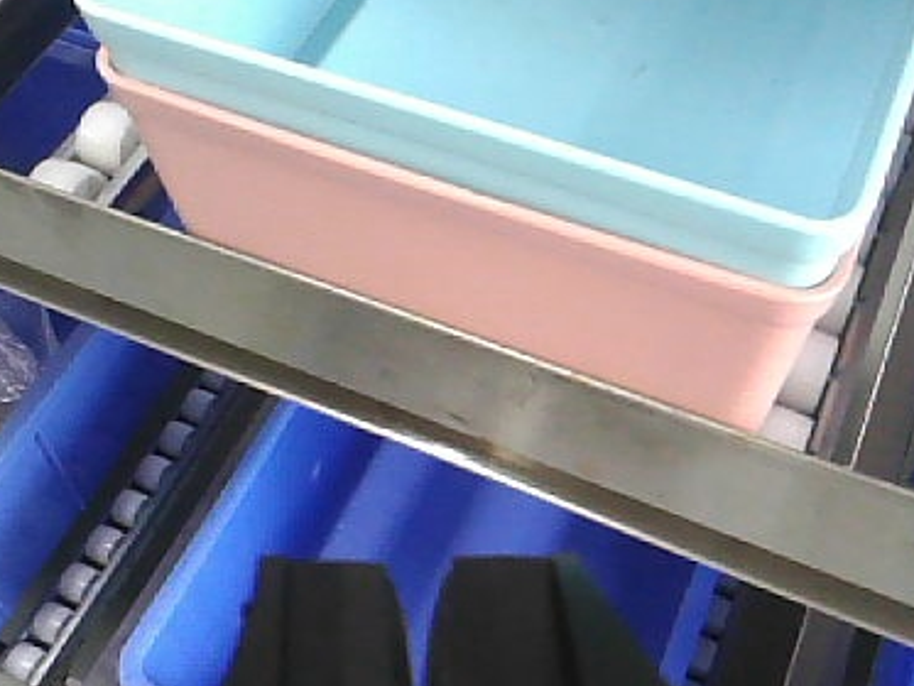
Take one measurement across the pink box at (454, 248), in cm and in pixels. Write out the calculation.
True span ~ 21.5 cm
Edges: (158, 168), (801, 343)
Span in the image = sqrt((801 - 158)**2 + (343 - 168)**2) = 666 px
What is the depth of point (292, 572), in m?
0.110
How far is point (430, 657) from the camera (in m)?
0.100
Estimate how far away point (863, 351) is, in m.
0.436
